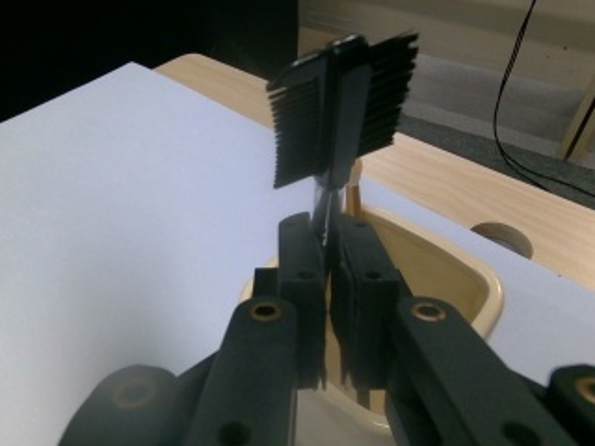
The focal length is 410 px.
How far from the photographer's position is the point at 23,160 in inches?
17.05

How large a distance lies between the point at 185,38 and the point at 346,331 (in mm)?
1079

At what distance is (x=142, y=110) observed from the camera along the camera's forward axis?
483 mm

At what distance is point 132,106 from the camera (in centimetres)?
49.3

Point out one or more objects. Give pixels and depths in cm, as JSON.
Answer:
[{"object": "black comb", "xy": [344, 106], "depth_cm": 7.8}, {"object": "cream cup", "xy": [460, 279], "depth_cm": 16.7}]

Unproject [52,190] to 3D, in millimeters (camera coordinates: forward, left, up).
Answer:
(393, 243, 32)

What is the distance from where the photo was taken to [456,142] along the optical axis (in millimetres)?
1474

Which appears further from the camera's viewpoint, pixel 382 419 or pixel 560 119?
pixel 560 119

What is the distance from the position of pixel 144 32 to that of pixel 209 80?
1.573 ft

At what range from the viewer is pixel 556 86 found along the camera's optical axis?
4.220ft

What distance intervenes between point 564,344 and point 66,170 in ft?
1.494

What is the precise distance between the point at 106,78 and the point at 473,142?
4.198ft

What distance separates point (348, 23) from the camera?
1.528 m

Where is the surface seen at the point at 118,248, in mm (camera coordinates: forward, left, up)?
(332, 150, -21)

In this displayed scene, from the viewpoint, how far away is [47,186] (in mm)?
397

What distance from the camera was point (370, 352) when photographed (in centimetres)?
8.0

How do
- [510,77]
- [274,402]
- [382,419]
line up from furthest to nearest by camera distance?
[510,77], [382,419], [274,402]
